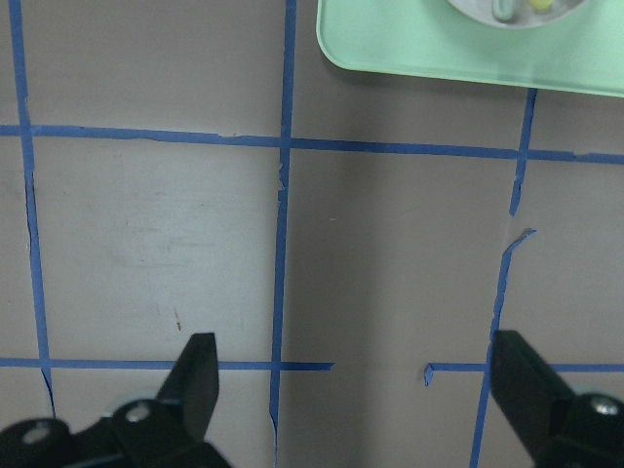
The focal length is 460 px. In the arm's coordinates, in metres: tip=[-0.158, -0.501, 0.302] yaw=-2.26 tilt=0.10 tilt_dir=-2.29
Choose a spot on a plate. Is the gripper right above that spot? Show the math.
Plate: at (527, 19)
Where the gripper would land: (309, 208)
Error right in the image ≈ 0.205 m
Error up in the image ≈ 0.174 m
Image right, in the arm's axes = (cos(yaw), sin(yaw)) = (cos(-2.26), sin(-2.26)) = (-0.636, -0.772)
Image up, in the arm's axes = (-sin(yaw), cos(yaw)) = (0.772, -0.636)
Move = error right · image right + error up · image up = 0.205 · (-0.636, -0.772) + 0.174 · (0.772, -0.636) = (0.004, -0.269) m
New position = tip + move = (-0.158, -0.501) + (0.004, -0.269) = (-0.154, -0.770) m
Distance to move = √(0.004² + (-0.269)²) = 0.269 m
Lined up (within 0.02 m)? 0.269 ≥ 0.02, so no
